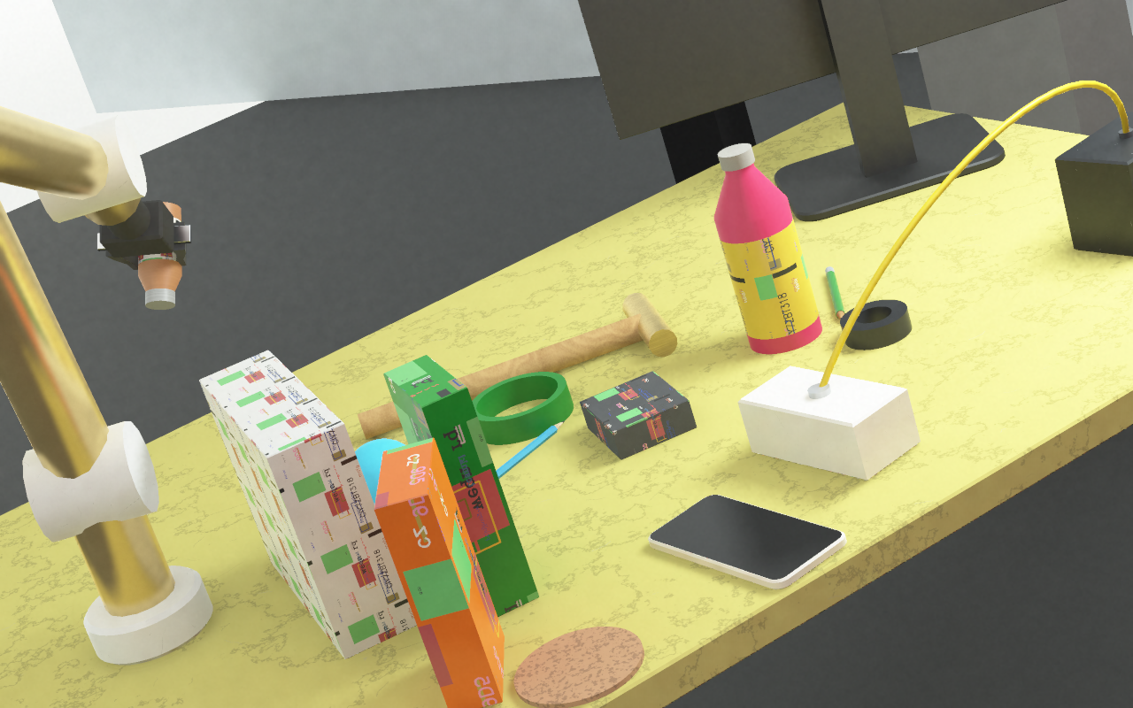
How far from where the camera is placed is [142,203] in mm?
2032

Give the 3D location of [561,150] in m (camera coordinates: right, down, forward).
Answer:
(-0.011, -0.477, 4.979)

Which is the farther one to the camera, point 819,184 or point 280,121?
point 280,121

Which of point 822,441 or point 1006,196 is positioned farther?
point 1006,196

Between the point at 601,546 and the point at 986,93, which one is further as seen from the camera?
the point at 986,93

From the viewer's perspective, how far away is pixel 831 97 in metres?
4.743

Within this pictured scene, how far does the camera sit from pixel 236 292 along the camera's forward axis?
15.492 ft

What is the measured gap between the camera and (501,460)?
6.045ft

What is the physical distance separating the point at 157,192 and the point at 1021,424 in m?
4.345

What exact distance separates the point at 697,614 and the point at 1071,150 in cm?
61.1

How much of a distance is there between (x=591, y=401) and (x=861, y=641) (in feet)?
3.253

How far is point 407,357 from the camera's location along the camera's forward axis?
2.131 metres

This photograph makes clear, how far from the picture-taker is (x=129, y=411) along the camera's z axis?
4232mm

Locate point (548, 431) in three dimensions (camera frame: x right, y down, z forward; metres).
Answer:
(-0.016, 0.067, 1.852)

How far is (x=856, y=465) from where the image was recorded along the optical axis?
5.300 feet

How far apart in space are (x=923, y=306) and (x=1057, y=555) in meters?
0.976

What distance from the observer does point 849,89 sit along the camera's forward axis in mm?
2148
